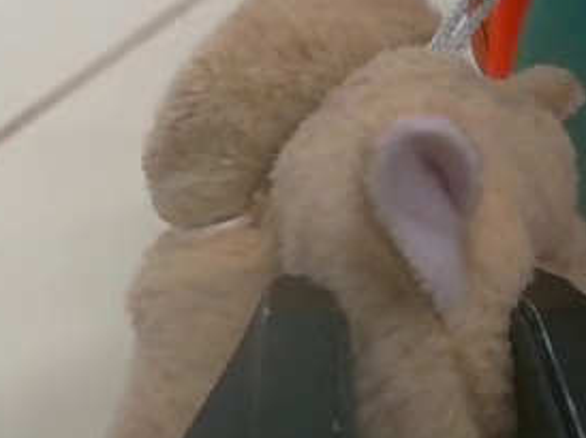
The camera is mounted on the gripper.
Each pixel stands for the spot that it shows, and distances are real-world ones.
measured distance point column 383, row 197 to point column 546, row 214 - 2.6 centimeters.
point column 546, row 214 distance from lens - 9.3 centimeters.
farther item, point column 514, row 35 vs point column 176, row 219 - Point column 514, row 35.
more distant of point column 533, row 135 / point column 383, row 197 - Point column 533, row 135.
